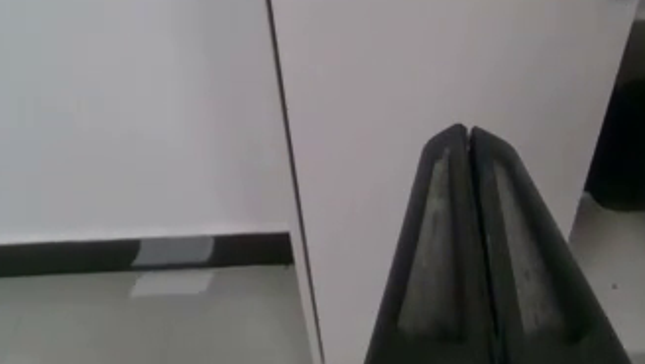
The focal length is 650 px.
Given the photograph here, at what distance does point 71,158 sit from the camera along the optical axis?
79.9cm

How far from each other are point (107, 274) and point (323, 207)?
50.7 cm

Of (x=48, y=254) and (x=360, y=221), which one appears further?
(x=48, y=254)

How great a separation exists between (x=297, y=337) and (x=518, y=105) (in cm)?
49.8

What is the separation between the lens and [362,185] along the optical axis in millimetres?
532

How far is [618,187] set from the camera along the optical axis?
1.837 ft

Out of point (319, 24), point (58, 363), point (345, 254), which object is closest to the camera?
point (319, 24)

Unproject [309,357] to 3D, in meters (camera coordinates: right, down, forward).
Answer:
(-0.013, 0.225, 0.834)

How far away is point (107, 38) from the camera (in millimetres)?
676

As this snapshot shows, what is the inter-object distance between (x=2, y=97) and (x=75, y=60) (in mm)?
102

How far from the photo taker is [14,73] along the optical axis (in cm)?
71.4

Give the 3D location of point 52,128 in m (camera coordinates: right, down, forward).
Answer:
(-0.298, -0.060, 0.767)

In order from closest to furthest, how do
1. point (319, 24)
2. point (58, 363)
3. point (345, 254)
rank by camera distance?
point (319, 24), point (345, 254), point (58, 363)

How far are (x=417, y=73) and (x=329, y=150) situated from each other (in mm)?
97

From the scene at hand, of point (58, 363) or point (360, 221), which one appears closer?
point (360, 221)

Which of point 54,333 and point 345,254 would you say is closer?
point 345,254

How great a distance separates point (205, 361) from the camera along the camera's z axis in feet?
2.78

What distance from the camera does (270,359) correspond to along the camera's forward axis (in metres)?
0.84

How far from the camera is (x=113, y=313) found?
0.90 meters

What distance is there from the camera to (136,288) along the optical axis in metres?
0.93

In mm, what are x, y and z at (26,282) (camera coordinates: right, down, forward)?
(-402, 139, 950)

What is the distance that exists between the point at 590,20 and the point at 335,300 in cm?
36.2

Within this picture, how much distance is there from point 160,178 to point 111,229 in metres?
0.12
